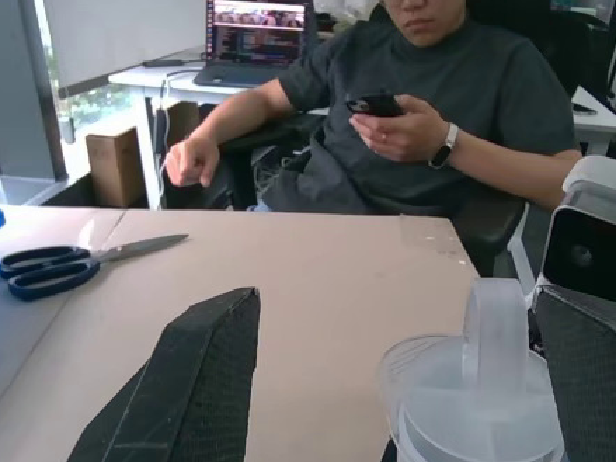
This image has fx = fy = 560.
which farther the spot at pixel (148, 256) or the spot at pixel (30, 11) ... spot at pixel (30, 11)
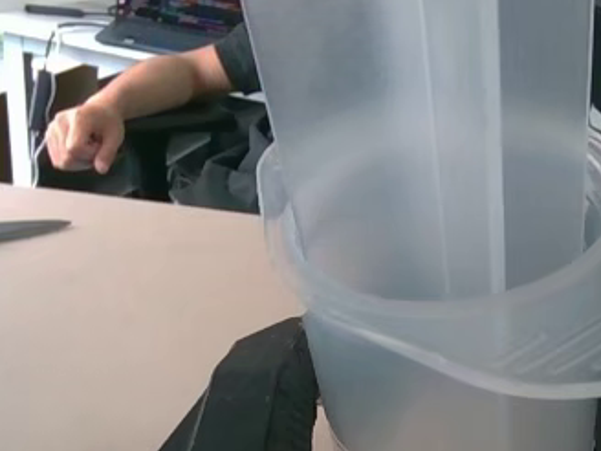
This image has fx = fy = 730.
which farther the spot at pixel (424, 319) or the spot at pixel (81, 378) ... spot at pixel (81, 378)
